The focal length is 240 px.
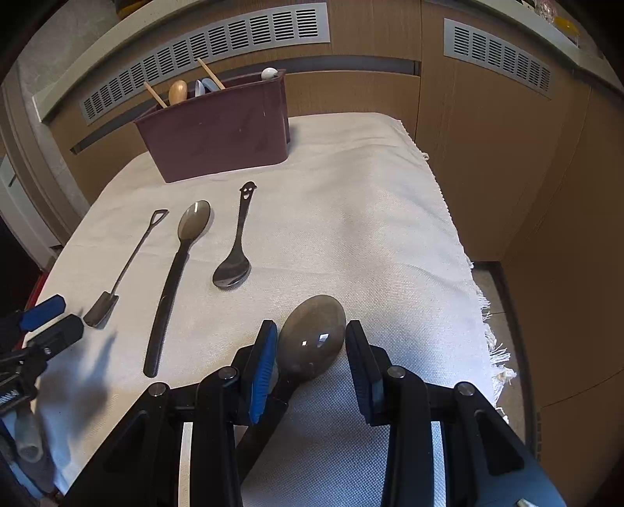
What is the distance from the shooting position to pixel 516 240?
0.533 meters

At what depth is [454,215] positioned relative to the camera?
0.518 metres

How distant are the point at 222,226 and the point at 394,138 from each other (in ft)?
0.766

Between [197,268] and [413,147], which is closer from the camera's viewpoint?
[197,268]

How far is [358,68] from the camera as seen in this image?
0.976 ft

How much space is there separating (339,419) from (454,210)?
56.8 centimetres

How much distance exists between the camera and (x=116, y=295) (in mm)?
170

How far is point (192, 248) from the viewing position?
19.3 centimetres

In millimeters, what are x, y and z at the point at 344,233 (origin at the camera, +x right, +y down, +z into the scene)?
(25, -24, 180)

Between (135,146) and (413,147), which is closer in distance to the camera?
(413,147)

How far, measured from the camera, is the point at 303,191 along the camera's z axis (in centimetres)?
22.3

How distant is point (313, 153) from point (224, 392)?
0.894 feet

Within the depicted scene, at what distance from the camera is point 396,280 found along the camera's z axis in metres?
0.144

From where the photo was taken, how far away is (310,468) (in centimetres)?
8.7

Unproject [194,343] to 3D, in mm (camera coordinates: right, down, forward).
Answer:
(-77, 52, 140)

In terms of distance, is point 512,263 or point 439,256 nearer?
point 439,256

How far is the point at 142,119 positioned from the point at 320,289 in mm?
280

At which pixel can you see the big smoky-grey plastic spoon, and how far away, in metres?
(314, 337), 0.113 metres
